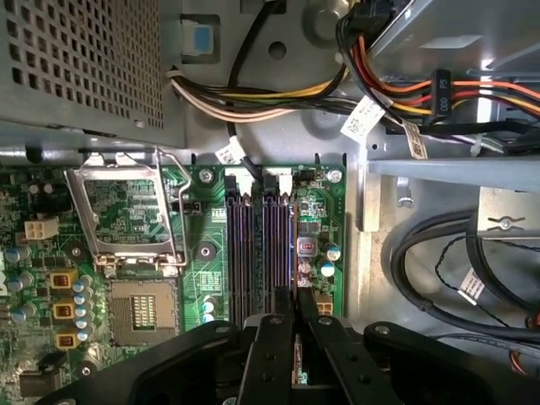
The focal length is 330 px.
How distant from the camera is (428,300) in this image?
0.20 meters

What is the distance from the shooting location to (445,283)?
0.20m

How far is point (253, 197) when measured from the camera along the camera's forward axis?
7.19 inches

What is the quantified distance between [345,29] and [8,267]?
0.22 metres

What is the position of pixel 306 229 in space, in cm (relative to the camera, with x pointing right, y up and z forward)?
(2.0, -1.3, 19.0)

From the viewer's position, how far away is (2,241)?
18.9 cm

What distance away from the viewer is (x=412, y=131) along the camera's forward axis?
6.13 inches

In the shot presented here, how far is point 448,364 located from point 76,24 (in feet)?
0.42

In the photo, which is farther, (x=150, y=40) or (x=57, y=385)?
(x=57, y=385)

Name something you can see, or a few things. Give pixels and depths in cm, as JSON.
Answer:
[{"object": "motherboard", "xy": [202, 244], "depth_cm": 19.2}]

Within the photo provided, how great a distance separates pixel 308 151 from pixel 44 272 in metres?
0.17

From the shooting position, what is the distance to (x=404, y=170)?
0.14m

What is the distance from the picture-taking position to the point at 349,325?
119mm

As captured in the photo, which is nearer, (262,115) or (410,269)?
(262,115)

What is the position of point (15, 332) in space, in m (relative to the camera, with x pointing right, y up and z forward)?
(-0.153, -0.075, 0.197)

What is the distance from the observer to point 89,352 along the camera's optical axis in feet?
0.65

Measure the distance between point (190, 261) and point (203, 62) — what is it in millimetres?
113

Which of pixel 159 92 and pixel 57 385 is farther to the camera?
pixel 57 385
